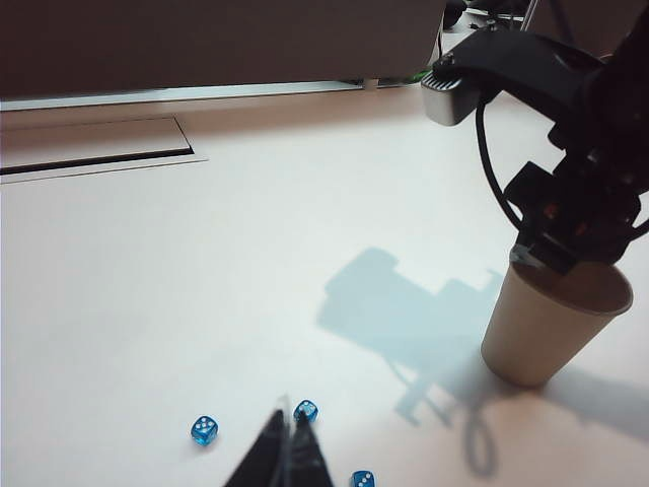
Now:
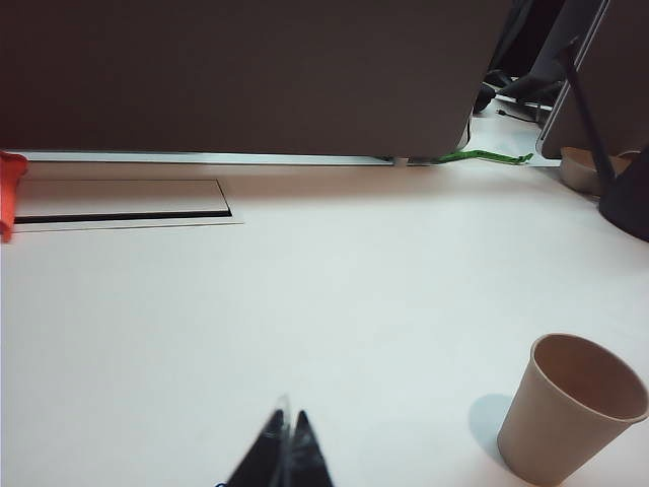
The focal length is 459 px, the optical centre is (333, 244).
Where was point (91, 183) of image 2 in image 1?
[38, 131]
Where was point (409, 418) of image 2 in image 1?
[393, 337]
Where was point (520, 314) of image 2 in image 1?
[500, 227]
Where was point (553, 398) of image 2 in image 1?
[534, 300]
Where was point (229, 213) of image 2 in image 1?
[190, 151]
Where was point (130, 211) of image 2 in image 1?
[83, 157]
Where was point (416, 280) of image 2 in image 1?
[393, 203]
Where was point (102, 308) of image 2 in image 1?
[64, 259]
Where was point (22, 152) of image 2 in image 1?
out of view
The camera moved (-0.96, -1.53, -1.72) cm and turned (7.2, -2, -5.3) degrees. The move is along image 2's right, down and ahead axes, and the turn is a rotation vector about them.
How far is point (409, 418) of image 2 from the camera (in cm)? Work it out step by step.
Same point in image 1: (393, 337)
Lens distortion: small
Corrected for the turn = (393, 337) rotated by (-7.2, 2, 5.3) degrees = (400, 406)
Shift in y = 406 − 418 = -12 px
Pixels from centre = 406 − 244 = 162 px
Depth = (focal length × move down − pixels from centre × move ahead) ÷ shift = (459 × (-1.53) − 162 × (-1.72)) ÷ (-12) = (-702.27 − (-278.64)) ÷ (-12) = -423.63 ÷ (-12) = 35.3 cm
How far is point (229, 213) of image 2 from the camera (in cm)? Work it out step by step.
Same point in image 1: (190, 151)
Lens distortion: small
Corrected for the turn = (190, 151) rotated by (-7.2, 2, 5.3) degrees = (216, 199)
Shift in y = 199 − 213 = -14 px
Pixels from centre = 199 − 244 = -45 px
Depth = (focal length × move down − pixels from centre × move ahead) ÷ shift = (459 × (-1.53) − (-45) × (-1.72)) ÷ (-14) = (-702.27 − 77.4) ÷ (-14) = -779.67 ÷ (-14) = 55.7 cm
